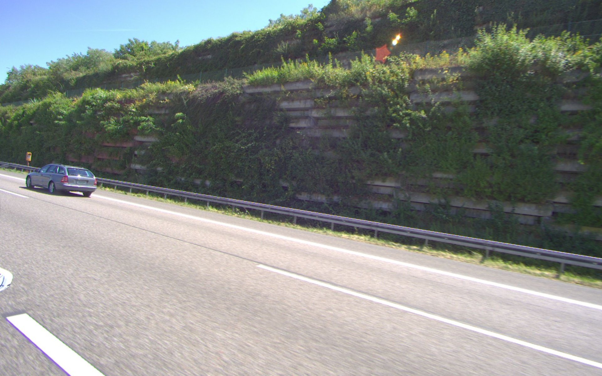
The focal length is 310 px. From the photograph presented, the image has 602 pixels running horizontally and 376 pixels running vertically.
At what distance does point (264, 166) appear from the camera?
19353 mm

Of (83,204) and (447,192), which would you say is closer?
(83,204)

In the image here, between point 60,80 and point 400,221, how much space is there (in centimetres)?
6300

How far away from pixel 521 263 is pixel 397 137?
7.76 meters

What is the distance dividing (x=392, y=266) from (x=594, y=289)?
5.83 metres

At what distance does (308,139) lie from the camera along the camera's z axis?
18.3m

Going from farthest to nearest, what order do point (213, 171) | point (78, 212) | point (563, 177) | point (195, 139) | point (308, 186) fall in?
1. point (195, 139)
2. point (213, 171)
3. point (308, 186)
4. point (563, 177)
5. point (78, 212)

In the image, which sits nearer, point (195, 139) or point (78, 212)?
point (78, 212)

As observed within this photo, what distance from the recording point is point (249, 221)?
46.8ft

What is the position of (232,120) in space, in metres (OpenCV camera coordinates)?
(-4.95, -5.20, 21.94)

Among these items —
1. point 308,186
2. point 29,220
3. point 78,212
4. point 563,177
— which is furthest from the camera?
point 308,186

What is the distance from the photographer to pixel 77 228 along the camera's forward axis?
7600 millimetres

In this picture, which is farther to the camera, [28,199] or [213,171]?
[213,171]

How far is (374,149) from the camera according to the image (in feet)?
53.3

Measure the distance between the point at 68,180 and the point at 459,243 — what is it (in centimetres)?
1639

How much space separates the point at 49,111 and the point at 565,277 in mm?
49846

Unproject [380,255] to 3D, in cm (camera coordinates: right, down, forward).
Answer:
(237, 173, 944)

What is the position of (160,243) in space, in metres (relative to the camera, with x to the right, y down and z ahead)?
(-3.28, 1.05, 7.16)

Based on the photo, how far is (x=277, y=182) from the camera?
1893cm

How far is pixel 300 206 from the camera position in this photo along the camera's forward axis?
57.9 ft

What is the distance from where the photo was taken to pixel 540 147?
12.6 metres

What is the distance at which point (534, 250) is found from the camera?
9.75 metres

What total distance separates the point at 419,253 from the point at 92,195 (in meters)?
15.4
